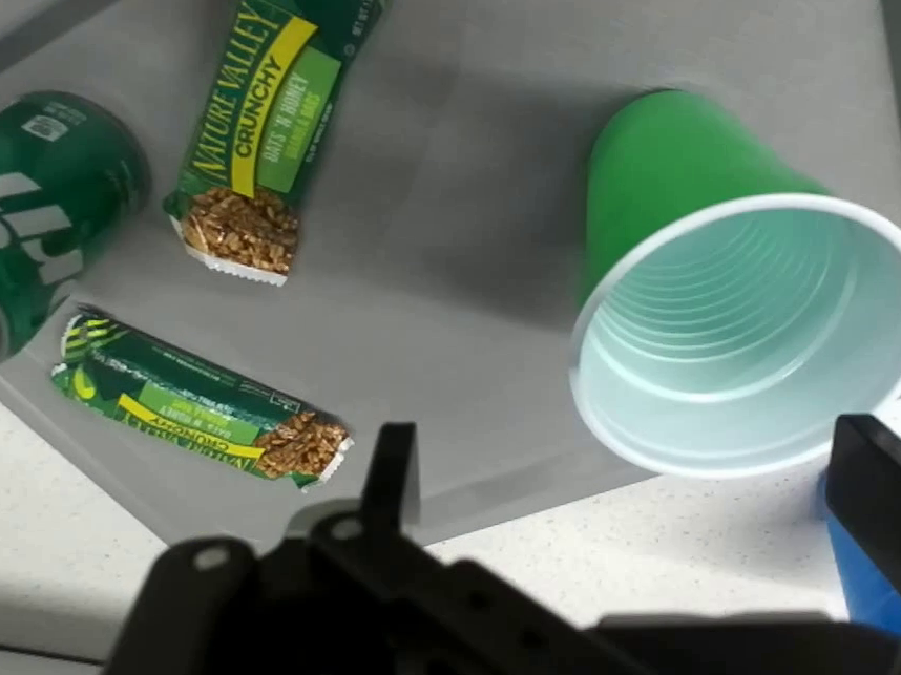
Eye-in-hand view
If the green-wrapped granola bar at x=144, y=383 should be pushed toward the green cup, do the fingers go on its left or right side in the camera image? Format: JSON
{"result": "left"}
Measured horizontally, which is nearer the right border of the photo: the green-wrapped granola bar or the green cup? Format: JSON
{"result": "the green cup"}
